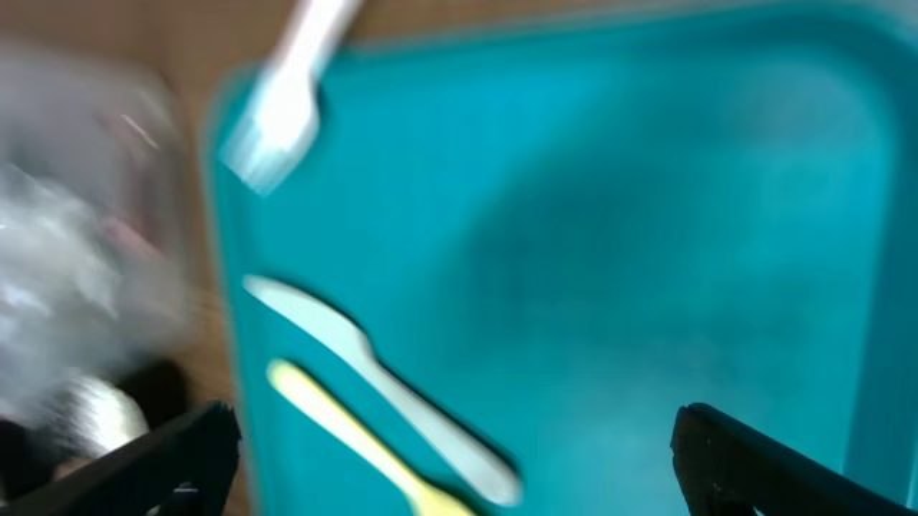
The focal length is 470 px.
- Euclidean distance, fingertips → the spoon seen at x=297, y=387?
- Distance is 0.201 metres.
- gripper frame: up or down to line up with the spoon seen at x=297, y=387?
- You'd move down.
